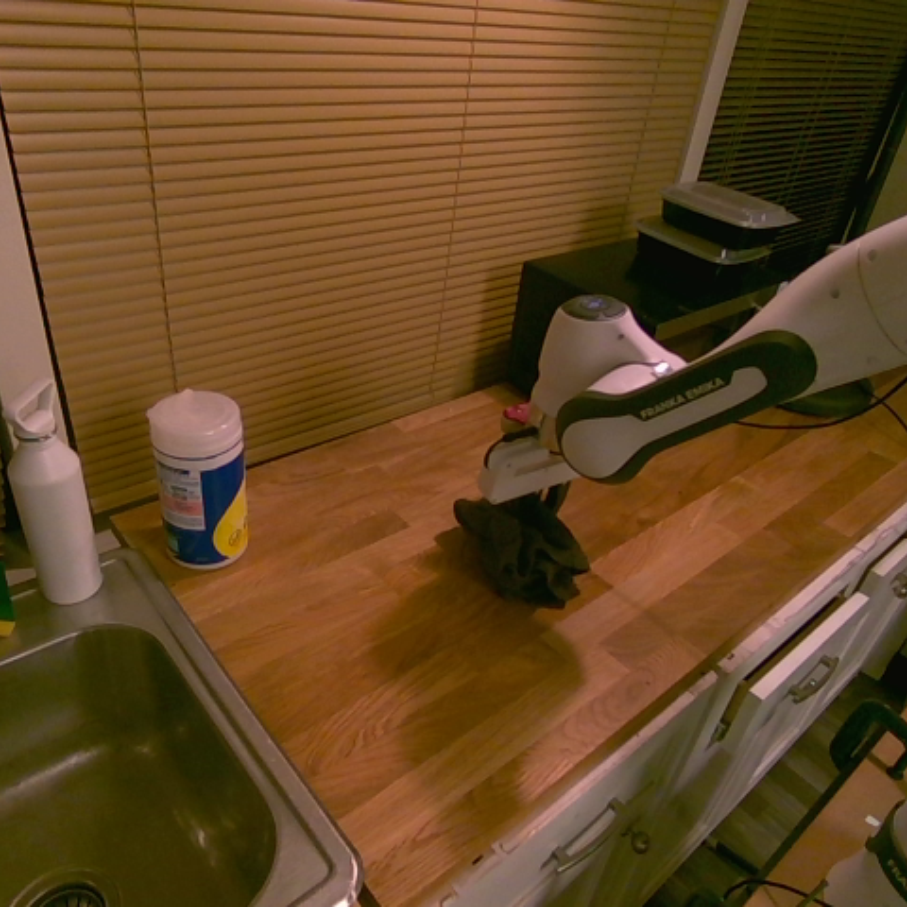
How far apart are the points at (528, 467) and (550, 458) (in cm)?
3.2
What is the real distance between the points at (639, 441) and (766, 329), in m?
0.148
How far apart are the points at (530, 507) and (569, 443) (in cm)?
25.3
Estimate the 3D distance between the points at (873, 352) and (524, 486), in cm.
42.2
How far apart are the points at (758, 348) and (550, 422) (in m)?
0.285
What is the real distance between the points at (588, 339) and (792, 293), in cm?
21.0
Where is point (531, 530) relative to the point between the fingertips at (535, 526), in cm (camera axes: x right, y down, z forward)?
-0.9, 0.3, -2.1
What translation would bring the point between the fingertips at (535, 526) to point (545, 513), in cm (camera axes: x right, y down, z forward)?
1.0, -1.9, -1.5
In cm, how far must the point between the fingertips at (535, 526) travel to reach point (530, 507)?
5.8
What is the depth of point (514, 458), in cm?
88.7
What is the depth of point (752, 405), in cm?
63.4
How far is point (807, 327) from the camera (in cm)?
60.3
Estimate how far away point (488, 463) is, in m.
0.897
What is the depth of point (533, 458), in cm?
90.2
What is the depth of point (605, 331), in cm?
78.3
